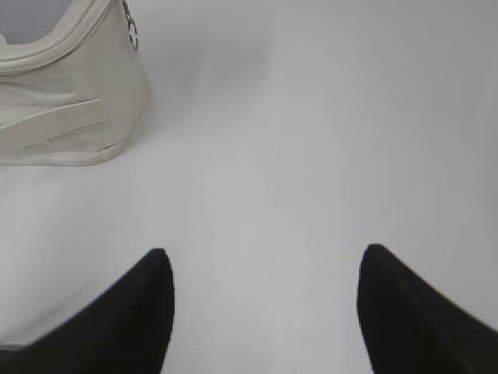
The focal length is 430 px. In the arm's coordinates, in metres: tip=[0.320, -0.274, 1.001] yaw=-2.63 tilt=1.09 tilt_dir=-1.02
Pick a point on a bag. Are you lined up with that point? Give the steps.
Bag: at (61, 96)
Where the gripper would land, going straight down: below the image
Offset right in the image ≈ -0.170 m
Offset up in the image ≈ 0.224 m
Image right, in the arm's axes = (cos(yaw), sin(yaw)) = (cos(-2.63), sin(-2.63)) = (-0.872, -0.490)
Image up, in the arm's axes = (-sin(yaw), cos(yaw)) = (0.490, -0.872)
Move = offset right · image right + offset up · image up = -0.170 · (-0.872, -0.490) + 0.224 · (0.490, -0.872) = (0.258, -0.112) m
Target = tip + move = (0.320, -0.274) + (0.258, -0.112) = (0.578, -0.386) m
Distance to move = √(0.258² + (-0.112)²) = 0.281 m
Lined up (within 0.02 m)? 0.281 ≥ 0.02, so no
